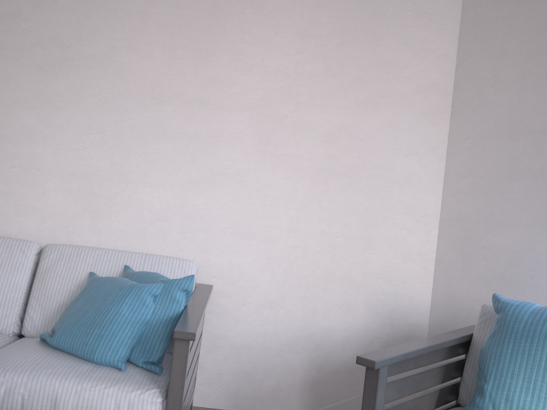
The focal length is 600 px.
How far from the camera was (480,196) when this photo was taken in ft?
8.64

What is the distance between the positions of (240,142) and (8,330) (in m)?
1.25

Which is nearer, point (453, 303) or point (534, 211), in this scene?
point (534, 211)

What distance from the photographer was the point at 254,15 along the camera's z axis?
2736 millimetres

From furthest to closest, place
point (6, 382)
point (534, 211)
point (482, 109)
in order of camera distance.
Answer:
point (482, 109) > point (534, 211) > point (6, 382)

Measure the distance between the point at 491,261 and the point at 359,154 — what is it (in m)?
0.73

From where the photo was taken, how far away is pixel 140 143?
106 inches

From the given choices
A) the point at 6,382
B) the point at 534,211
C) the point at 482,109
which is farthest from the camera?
the point at 482,109

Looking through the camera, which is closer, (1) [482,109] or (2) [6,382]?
(2) [6,382]

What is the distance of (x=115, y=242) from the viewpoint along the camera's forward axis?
2.69 metres

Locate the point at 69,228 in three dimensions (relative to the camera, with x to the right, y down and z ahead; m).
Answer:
(-0.92, 0.10, 2.69)

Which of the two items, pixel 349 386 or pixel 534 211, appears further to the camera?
pixel 349 386

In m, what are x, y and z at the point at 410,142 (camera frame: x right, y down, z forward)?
(0.63, -0.29, 2.76)

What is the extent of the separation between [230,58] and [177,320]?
124 centimetres

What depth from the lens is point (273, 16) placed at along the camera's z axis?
2739 millimetres

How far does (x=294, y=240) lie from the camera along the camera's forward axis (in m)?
2.73

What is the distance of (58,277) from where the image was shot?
2428 mm

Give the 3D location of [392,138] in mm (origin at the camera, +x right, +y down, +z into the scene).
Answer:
(547, -309, 2753)

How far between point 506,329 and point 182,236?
55.3 inches

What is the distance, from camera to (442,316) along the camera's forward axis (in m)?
2.71

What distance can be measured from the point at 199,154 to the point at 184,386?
1.15 metres

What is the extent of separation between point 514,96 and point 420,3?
62 cm

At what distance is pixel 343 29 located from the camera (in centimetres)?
275
